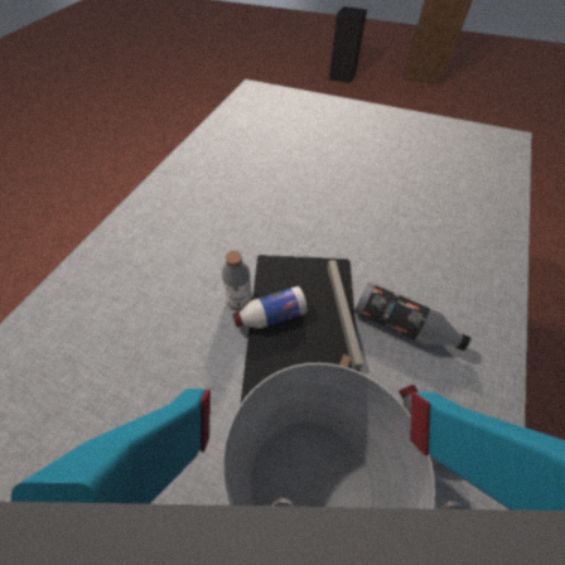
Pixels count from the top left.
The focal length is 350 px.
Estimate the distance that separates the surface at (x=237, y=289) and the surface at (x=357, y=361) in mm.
Roughly 258 mm.
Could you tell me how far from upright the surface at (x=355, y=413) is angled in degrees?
Roughly 6 deg.
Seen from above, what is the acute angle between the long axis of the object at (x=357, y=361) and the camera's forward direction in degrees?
Roughly 9 deg.
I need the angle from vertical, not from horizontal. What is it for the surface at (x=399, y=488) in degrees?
Roughly 5 deg.
